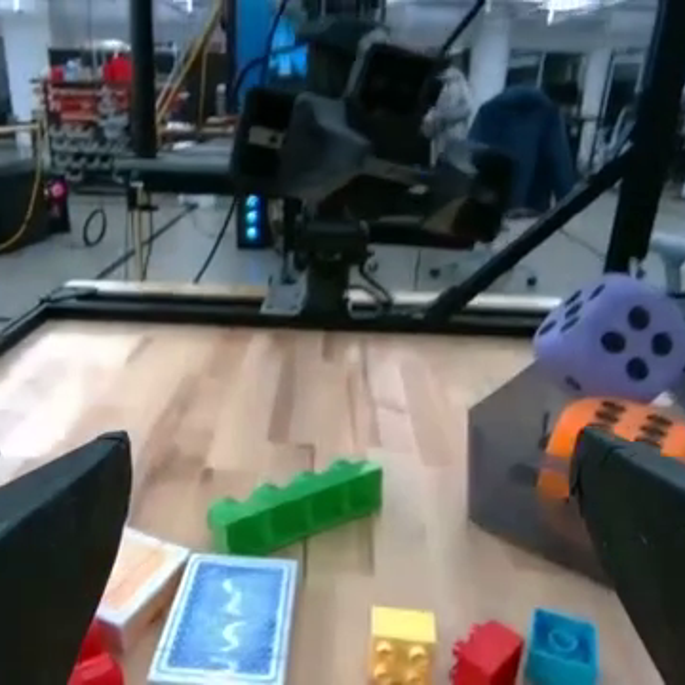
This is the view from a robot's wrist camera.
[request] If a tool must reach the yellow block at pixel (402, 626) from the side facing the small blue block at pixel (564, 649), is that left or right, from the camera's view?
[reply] Right.
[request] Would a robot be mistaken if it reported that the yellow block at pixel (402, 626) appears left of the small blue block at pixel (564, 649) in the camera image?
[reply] No.
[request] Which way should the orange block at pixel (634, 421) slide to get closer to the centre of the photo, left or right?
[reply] Left.
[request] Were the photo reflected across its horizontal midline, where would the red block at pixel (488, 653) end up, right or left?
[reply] Right.
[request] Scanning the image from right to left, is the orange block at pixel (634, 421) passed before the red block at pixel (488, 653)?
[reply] Yes.
